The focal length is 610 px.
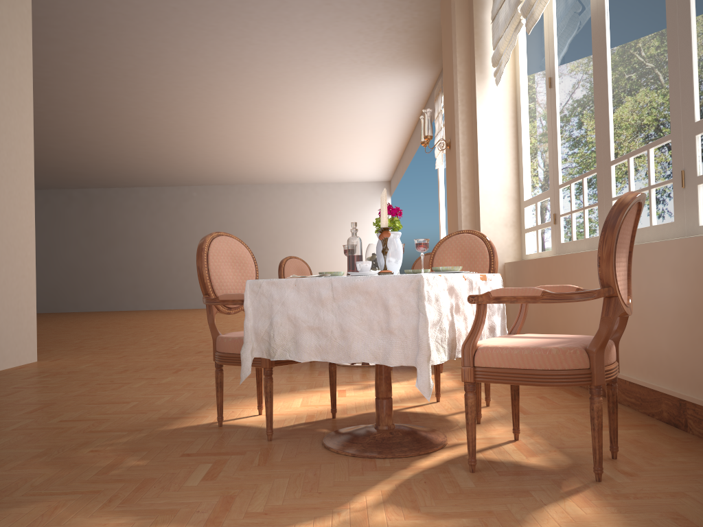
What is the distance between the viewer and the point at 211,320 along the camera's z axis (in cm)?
287

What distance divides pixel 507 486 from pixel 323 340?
2.58 feet

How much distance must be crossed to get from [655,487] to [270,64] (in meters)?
8.52

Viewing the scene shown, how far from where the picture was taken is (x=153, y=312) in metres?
17.5

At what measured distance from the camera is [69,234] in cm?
1974

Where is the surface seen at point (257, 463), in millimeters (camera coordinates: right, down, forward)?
(-344, 708, 2236)

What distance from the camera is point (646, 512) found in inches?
65.7

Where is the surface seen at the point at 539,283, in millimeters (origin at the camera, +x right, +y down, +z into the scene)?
(1341, 87, 4348)

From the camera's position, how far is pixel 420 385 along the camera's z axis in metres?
1.96

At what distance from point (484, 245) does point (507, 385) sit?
3.36 ft

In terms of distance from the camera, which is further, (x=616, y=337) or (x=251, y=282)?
(x=251, y=282)

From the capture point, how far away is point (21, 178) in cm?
559

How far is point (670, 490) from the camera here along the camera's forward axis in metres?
1.83

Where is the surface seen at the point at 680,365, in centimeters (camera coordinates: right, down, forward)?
(138, 40, 255)

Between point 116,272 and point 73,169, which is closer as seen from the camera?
point 73,169

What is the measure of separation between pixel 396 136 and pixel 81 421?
11726 mm

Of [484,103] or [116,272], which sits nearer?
[484,103]

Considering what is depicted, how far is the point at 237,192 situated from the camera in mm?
19840

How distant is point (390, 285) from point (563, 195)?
8.71ft

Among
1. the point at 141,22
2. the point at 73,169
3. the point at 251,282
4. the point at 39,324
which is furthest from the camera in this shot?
the point at 73,169

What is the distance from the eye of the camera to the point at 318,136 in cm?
1374

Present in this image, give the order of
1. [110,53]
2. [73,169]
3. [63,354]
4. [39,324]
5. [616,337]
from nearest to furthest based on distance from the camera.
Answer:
1. [616,337]
2. [63,354]
3. [110,53]
4. [39,324]
5. [73,169]

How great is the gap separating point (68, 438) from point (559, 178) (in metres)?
3.47
